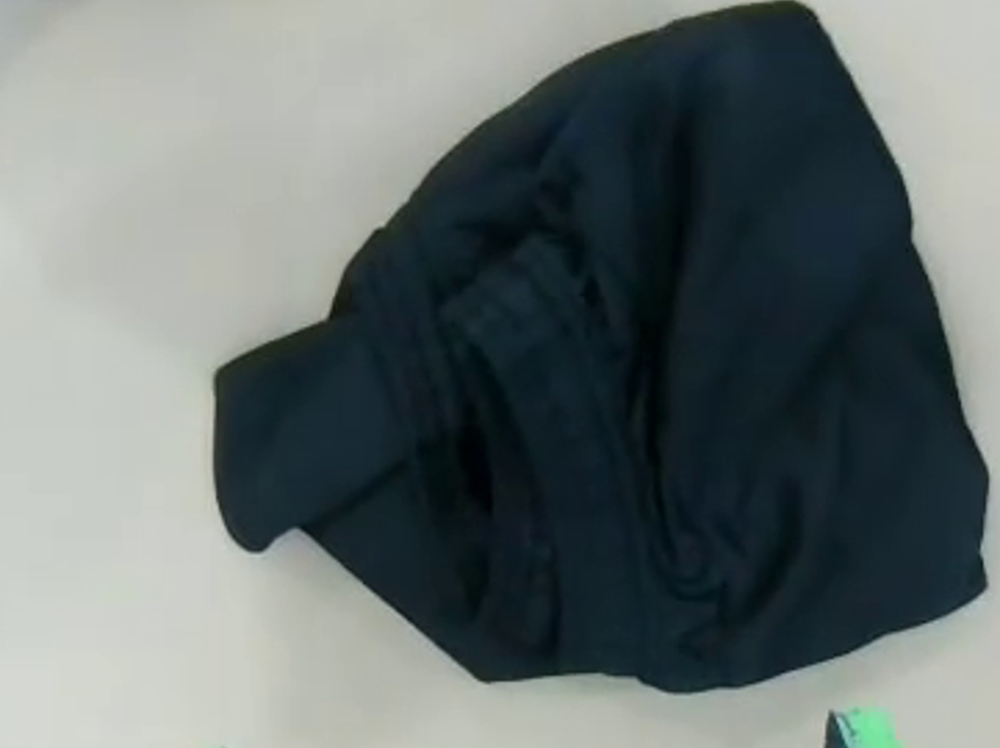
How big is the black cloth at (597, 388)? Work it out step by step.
Physical span ≈ 26.7 cm
Opposite edges: (223, 506), (929, 285)
Apparent span = √((929 − 223)² + (506 − 285)²) = 740 px
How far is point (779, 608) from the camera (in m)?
0.340
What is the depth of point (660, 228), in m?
0.313
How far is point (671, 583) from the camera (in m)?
0.337
